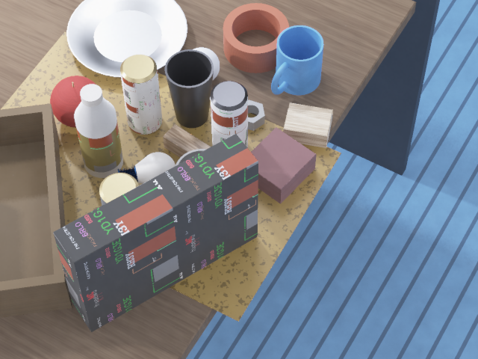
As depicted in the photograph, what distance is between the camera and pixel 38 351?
5.147 feet

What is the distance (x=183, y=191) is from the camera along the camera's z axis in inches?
58.21

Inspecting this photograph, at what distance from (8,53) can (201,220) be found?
52.2 cm

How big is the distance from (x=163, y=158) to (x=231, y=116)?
0.397 feet

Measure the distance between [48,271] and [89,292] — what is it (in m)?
0.154

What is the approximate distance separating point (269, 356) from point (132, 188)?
2.551ft

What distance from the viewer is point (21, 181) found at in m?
1.716

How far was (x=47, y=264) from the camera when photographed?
163.8cm

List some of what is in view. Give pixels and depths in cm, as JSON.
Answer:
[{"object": "block", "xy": [308, 124], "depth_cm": 173.5}]

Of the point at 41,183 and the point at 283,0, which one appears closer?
the point at 41,183

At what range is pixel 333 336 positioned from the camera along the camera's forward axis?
225.0 cm

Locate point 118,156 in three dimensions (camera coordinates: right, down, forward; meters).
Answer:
(-0.177, -0.033, 1.702)

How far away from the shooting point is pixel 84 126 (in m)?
1.624

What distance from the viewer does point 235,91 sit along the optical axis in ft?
5.380

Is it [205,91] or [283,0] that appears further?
[283,0]

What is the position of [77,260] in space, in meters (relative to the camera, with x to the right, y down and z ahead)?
(-0.198, 0.099, 1.424)

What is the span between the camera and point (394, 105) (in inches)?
90.02

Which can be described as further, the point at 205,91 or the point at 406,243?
the point at 406,243
